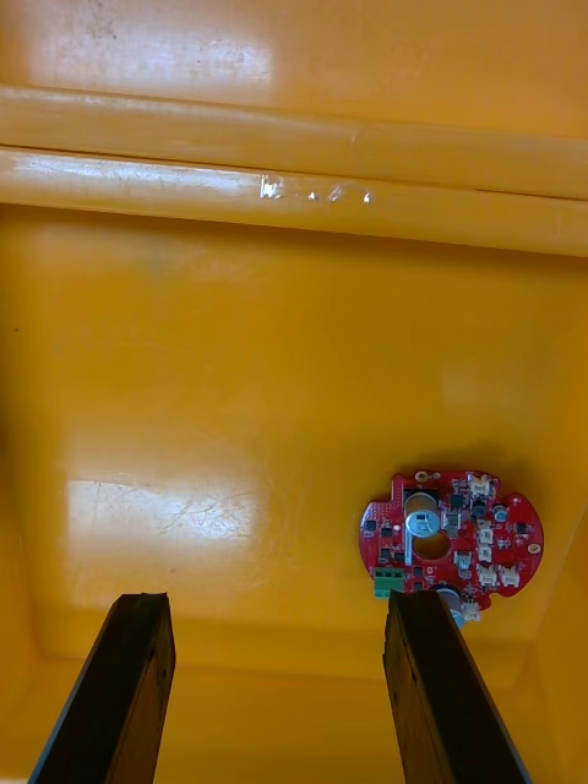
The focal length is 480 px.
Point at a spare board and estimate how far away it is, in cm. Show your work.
Pixel: (447, 539)
Edge pixels: (363, 518), (539, 562)
Apparent span = sqrt((539 - 363)^2 + (562 - 518)^2) = 181 px
Physical span: about 9.5 cm
Depth = focal length * physical span / apparent span = 480 * 9.5 / 181 = 25.2 cm
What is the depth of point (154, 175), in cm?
13.8
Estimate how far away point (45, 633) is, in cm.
28.7
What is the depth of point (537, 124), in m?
0.186
